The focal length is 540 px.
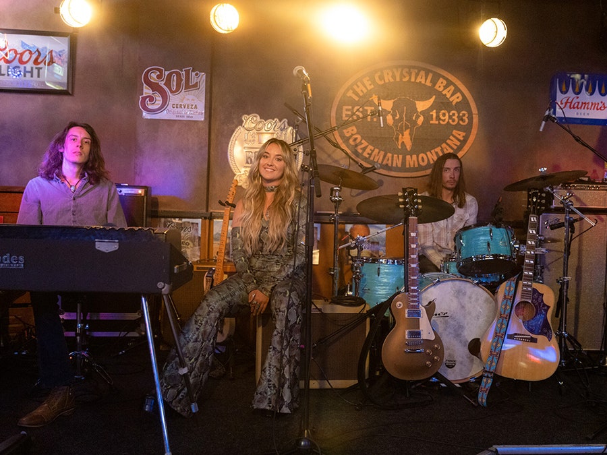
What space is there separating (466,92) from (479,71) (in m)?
0.29

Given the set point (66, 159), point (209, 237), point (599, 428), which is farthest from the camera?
point (209, 237)

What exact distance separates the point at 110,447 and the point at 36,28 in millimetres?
4632

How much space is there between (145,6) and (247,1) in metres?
1.05

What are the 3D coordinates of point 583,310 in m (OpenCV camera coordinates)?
(2.58, 0.76, 4.82)

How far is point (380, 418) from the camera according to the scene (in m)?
3.31

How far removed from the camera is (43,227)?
2.32m

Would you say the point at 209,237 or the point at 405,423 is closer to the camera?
the point at 405,423

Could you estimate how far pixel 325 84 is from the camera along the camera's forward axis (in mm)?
5790

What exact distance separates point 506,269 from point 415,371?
112 centimetres

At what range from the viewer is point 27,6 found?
226 inches

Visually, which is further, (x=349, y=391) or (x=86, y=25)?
(x=86, y=25)

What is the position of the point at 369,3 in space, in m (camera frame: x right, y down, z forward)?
(0.72, -2.42, 5.82)

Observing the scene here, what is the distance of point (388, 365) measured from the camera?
359cm

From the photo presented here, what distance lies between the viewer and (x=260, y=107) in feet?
19.0

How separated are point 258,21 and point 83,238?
4164 mm

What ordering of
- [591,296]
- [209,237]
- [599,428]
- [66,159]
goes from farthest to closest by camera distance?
[209,237] > [591,296] > [66,159] > [599,428]

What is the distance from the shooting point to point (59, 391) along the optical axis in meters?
3.34

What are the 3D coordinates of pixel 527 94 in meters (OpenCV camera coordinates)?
(2.45, -1.46, 5.78)

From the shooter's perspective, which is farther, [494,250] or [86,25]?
[86,25]

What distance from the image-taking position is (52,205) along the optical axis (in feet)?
12.4

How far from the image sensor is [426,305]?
3826mm

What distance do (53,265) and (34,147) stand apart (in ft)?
13.1
